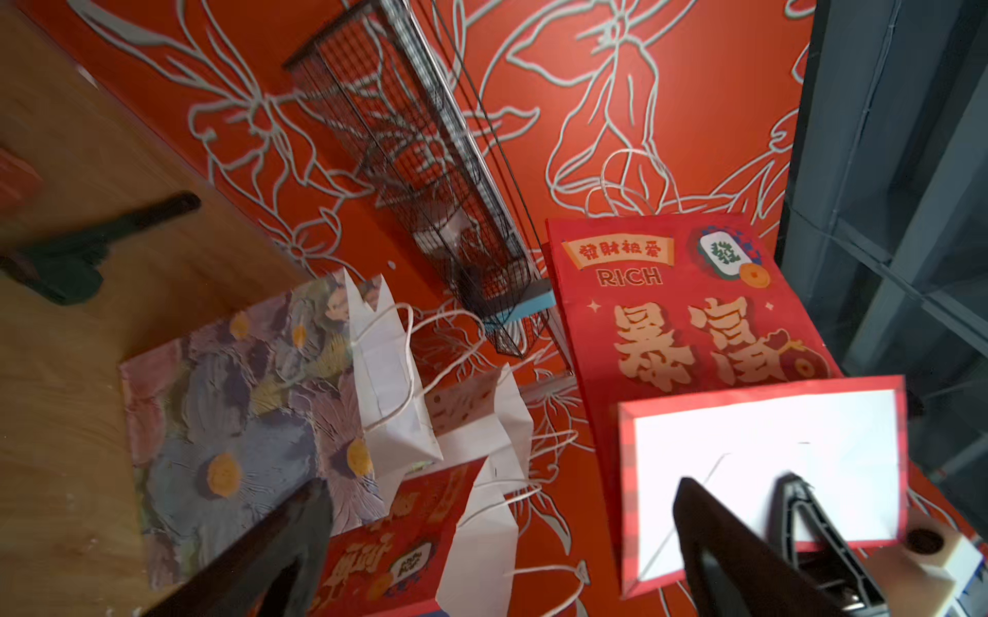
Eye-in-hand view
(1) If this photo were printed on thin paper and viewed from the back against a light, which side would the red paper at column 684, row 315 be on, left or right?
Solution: left
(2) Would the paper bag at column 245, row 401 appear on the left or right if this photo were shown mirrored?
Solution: right
